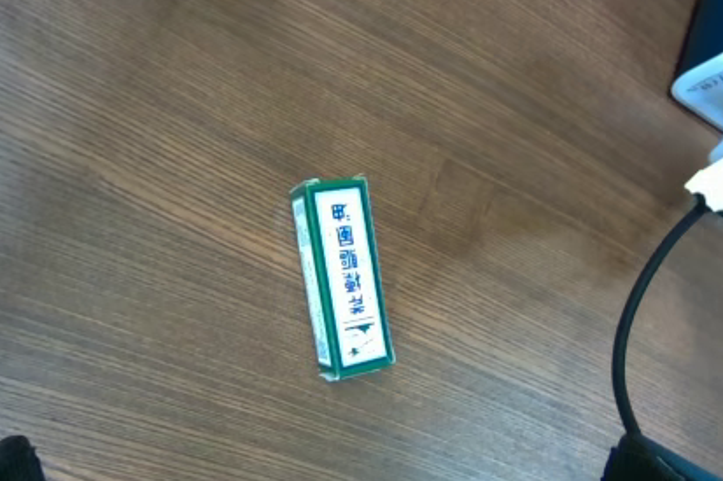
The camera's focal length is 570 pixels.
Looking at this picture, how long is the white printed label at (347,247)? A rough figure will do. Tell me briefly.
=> around 3 inches
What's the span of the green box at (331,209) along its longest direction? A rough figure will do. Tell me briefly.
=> It measures roughly 4 inches.
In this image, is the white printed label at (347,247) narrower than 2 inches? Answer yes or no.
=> Yes.
